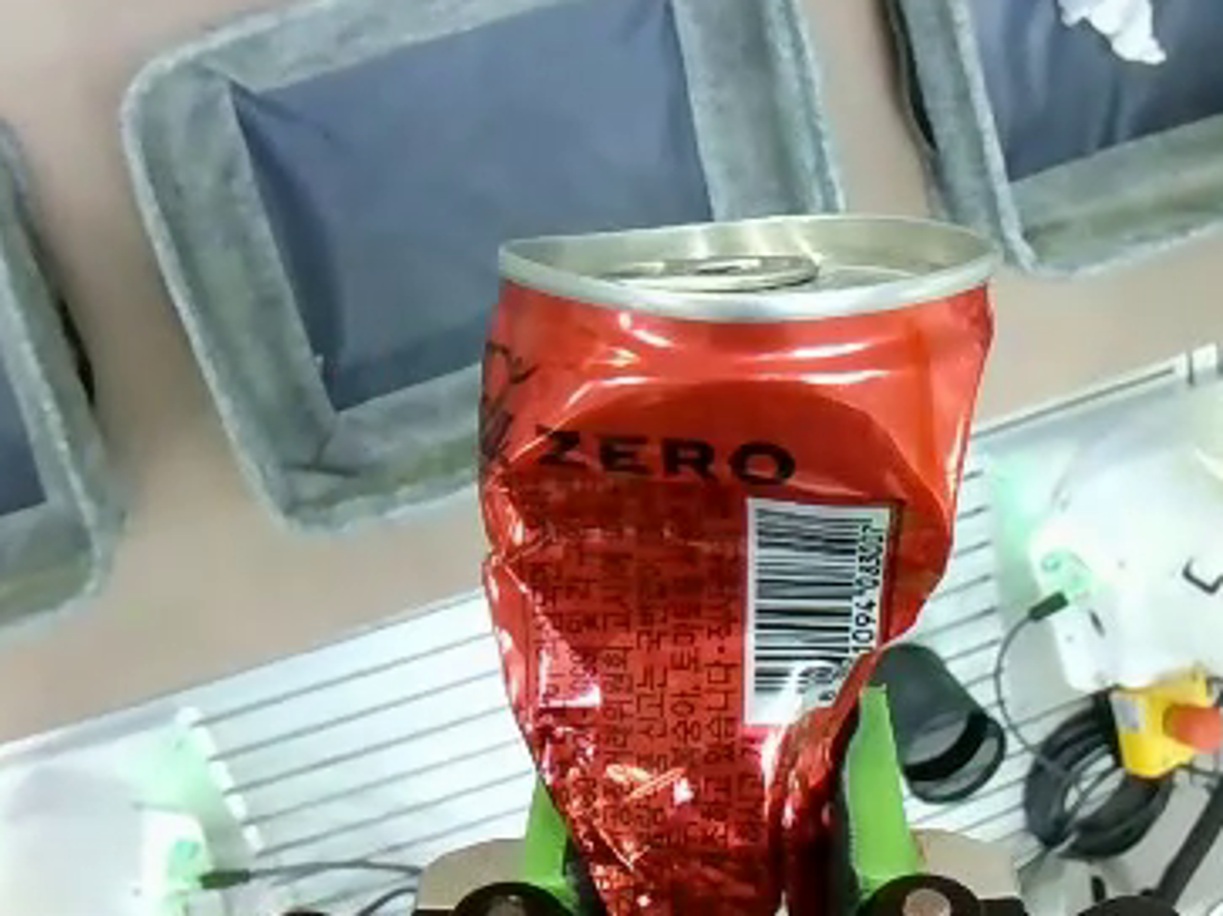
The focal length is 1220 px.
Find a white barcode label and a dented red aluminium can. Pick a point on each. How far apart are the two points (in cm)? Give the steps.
White barcode label: at (817, 557), depth ~ 11.3 cm
Dented red aluminium can: at (726, 405), depth ~ 10.9 cm
Offset in the image plane ~ 1.7 cm
Depth offset = 11.3 - 10.9 = 0.4 cm
Total distance = sqrt(offset in the image plane**2 + depth offset**2) = sqrt(1.7**2 + 0.4**2) = 1.7 cm
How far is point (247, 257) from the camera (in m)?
0.538
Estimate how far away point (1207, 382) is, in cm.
88.2
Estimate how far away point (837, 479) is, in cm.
11.1
